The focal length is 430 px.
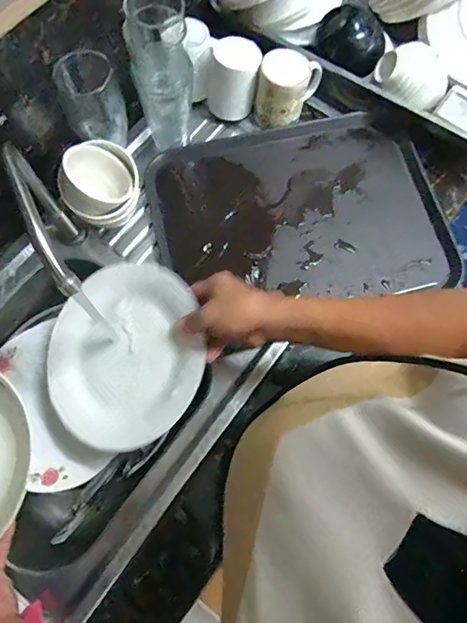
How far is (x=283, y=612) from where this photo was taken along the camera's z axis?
22.6 centimetres

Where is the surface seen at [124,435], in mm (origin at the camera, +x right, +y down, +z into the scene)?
(-139, 158, 546)

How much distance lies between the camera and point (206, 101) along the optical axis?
2.388 ft

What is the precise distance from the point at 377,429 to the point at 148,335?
0.375 metres

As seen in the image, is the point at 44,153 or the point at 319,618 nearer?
the point at 319,618

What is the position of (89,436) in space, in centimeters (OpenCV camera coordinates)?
(-19.0, 16.4, 56.6)

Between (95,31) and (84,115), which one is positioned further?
(84,115)

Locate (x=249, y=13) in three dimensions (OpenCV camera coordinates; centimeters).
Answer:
(2.9, -53.2, 76.7)

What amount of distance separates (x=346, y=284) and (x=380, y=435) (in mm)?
422

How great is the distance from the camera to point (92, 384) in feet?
1.949

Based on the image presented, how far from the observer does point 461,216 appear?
1567mm

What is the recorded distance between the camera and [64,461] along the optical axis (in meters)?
0.642

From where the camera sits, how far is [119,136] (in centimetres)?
69.4

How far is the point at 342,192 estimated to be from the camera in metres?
0.709

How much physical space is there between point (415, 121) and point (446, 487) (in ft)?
2.191

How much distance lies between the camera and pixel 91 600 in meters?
0.537

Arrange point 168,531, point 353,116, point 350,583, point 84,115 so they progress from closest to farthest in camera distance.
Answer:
point 350,583
point 168,531
point 84,115
point 353,116

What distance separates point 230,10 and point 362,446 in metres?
0.805

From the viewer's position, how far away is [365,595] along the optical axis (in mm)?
194

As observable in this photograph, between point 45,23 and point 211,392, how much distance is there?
0.538 meters

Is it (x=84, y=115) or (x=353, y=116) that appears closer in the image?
(x=84, y=115)

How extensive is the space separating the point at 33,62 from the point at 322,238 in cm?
47.7

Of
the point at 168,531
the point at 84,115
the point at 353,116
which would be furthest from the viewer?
the point at 353,116
